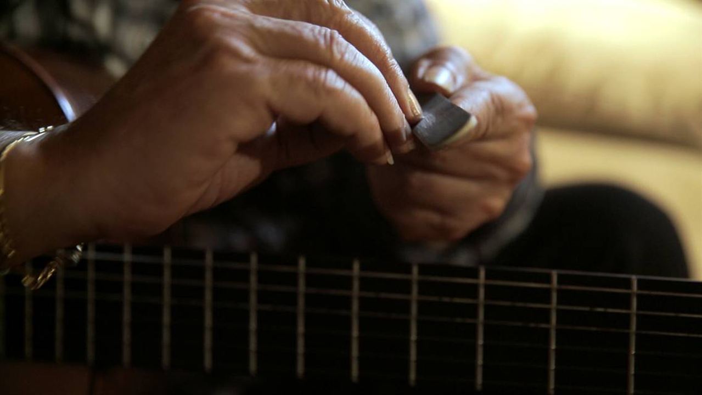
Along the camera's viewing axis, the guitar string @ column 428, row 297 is 400 millimetres out.
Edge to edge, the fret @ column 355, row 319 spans 3 millimetres.
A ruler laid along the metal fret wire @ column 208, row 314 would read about 53 millimetres.
